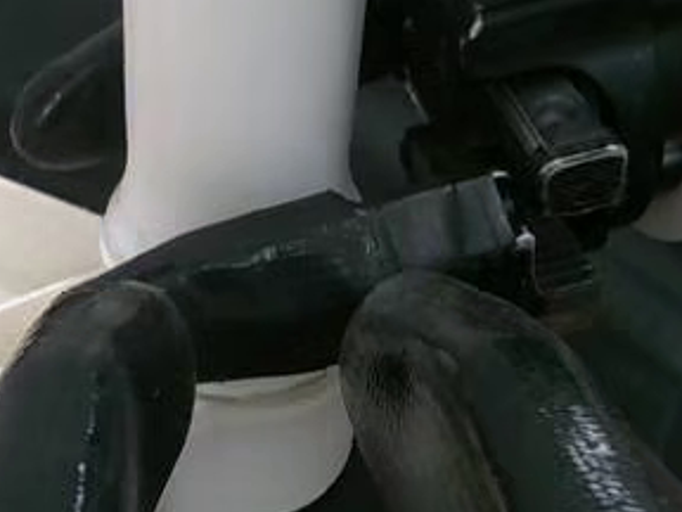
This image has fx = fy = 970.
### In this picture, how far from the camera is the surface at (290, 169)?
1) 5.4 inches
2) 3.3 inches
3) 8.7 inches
1

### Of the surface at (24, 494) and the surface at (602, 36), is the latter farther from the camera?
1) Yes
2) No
1

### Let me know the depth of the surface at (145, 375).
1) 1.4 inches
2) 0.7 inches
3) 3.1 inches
3

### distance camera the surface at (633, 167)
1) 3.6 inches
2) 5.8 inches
2

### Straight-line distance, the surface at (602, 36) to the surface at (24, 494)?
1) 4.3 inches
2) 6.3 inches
1

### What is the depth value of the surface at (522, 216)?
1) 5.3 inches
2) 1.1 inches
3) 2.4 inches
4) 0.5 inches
1

